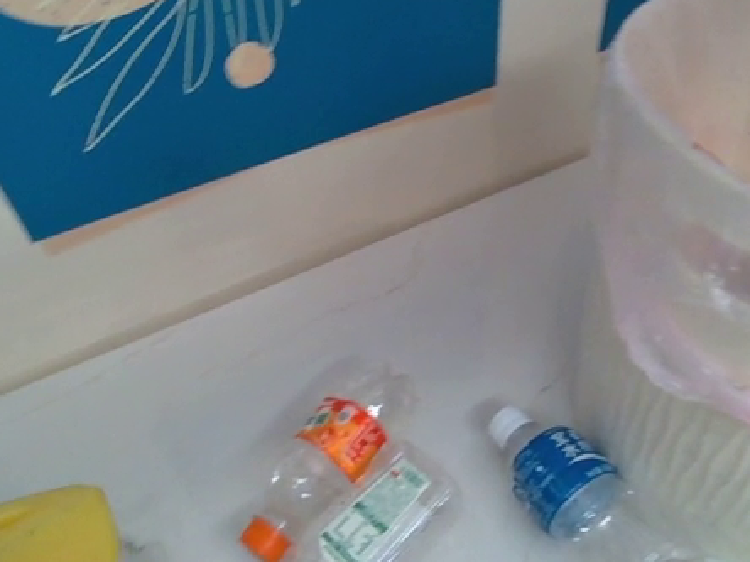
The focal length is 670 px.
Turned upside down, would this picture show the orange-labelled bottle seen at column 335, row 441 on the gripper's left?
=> No.
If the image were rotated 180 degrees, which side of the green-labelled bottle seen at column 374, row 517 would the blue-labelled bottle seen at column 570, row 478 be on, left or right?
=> Left.
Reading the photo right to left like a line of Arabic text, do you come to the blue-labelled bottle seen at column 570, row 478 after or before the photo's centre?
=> Before.
